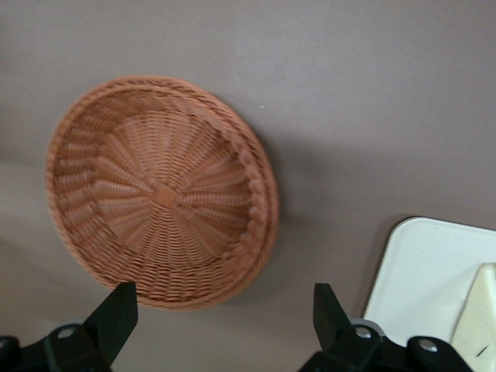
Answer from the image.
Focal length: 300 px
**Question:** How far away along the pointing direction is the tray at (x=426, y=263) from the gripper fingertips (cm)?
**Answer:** ~20.3 centimeters

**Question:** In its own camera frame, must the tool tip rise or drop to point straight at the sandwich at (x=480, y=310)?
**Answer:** Down

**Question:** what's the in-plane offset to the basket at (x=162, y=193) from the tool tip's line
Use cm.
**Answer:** Left by 10.3 centimeters, then up by 0.9 centimeters

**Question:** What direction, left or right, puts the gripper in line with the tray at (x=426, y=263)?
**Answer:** Right

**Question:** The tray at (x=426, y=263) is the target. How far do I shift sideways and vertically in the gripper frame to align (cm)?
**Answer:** Right by 23.6 centimeters, then down by 7.6 centimeters

